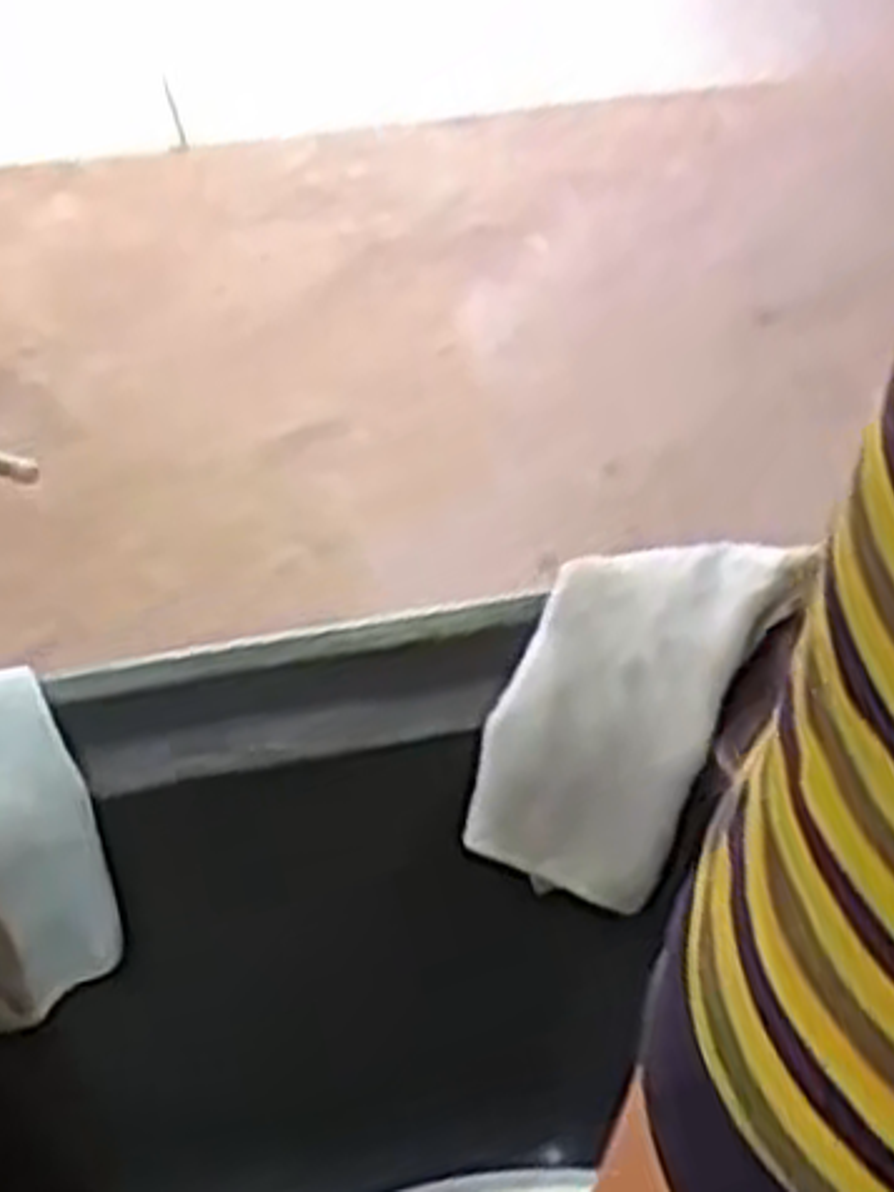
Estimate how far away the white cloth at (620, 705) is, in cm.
70.6
